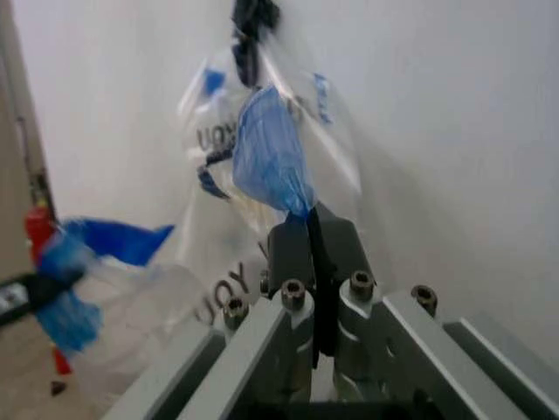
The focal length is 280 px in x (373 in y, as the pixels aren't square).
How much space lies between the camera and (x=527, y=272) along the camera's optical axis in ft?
1.144

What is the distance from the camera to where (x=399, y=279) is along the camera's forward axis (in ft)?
1.379

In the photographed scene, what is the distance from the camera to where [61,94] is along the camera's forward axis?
0.782m

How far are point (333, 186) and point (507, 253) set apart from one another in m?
0.232

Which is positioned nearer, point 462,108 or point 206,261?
point 462,108

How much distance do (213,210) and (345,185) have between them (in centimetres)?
26.2

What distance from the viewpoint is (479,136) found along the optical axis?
0.353 metres

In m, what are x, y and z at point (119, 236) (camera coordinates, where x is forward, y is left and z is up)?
(0.228, 0.126, -0.015)

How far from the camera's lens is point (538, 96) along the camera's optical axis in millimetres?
322

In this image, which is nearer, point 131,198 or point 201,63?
point 201,63

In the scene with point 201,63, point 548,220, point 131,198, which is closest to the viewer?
point 548,220

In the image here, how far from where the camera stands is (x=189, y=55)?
0.551m

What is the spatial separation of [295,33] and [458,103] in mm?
246

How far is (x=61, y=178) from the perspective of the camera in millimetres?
838

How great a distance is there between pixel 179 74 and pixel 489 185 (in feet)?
1.791

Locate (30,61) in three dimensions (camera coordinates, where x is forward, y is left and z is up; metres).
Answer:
(0.838, 0.732, 0.338)

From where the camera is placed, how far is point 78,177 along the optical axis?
79.4 cm

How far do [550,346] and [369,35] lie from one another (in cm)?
38.2

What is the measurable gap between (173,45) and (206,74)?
0.359 feet

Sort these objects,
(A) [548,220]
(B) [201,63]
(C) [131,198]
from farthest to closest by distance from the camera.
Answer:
(C) [131,198], (B) [201,63], (A) [548,220]

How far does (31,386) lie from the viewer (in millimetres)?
932

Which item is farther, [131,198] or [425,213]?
[131,198]

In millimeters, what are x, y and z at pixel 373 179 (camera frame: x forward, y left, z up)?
(420, -147, 37)
